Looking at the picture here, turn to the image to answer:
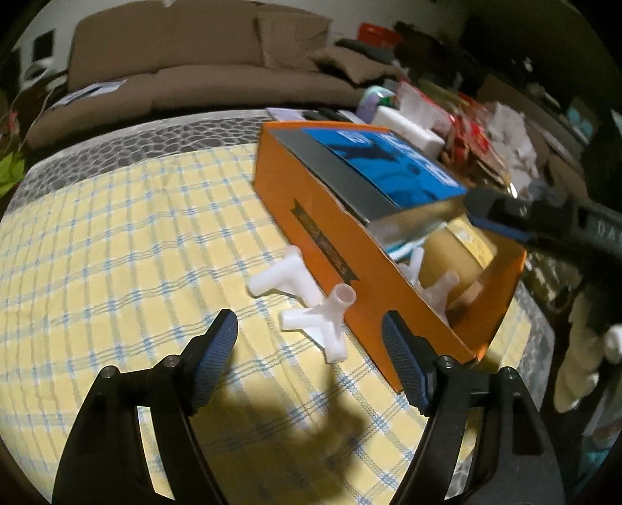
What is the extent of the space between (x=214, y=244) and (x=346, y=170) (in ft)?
0.485

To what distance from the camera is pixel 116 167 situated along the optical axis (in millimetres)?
270

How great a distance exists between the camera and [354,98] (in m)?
1.143

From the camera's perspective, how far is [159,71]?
0.817m

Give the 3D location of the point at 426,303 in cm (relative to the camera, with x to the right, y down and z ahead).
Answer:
(6.9, 3.0, 12.7)

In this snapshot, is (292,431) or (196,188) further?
(196,188)

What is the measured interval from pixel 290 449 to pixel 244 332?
100 mm

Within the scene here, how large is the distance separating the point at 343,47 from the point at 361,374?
5.566ft

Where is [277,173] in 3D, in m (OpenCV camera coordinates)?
(-0.033, -0.081, 0.237)

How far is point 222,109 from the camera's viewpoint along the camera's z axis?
825 mm

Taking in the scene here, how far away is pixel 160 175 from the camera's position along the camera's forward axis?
0.277 metres

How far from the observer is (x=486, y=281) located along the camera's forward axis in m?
0.284

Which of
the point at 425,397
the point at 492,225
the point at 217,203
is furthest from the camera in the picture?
the point at 217,203

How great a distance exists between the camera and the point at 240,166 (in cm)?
33.0

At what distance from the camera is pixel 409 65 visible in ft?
5.070

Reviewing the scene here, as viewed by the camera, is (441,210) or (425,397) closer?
(425,397)

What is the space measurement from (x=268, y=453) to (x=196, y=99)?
104.4 cm

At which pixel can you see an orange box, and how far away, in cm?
(350, 264), 17.8 cm
